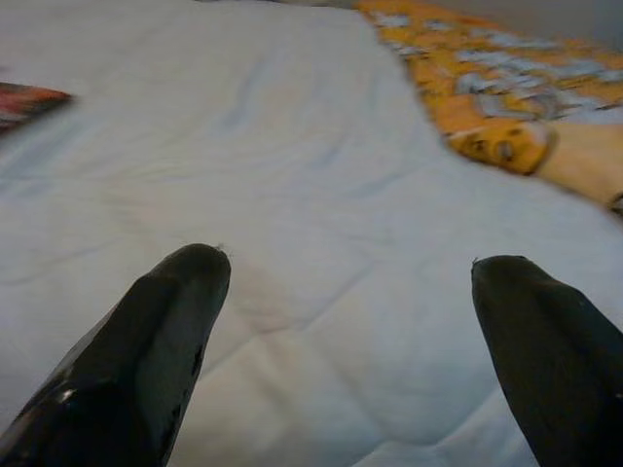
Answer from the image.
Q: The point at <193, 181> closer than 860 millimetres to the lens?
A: yes
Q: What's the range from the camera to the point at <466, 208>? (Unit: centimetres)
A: 38.8 centimetres
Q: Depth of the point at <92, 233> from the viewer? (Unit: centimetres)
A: 29.1 centimetres
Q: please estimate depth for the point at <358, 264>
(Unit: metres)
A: 0.307 metres
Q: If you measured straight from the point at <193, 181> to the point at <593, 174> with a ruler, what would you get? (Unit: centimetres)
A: 40.8 centimetres
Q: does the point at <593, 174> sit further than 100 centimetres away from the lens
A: no
